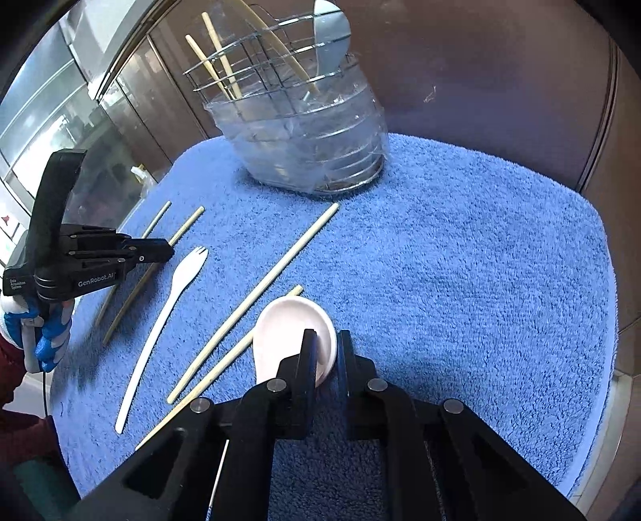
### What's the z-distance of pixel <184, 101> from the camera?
11.9 in.

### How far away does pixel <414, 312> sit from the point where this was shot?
5.1 in.

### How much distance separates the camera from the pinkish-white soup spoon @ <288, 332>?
4.8 in.

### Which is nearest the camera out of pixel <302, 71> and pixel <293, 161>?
Pixel <302, 71>.

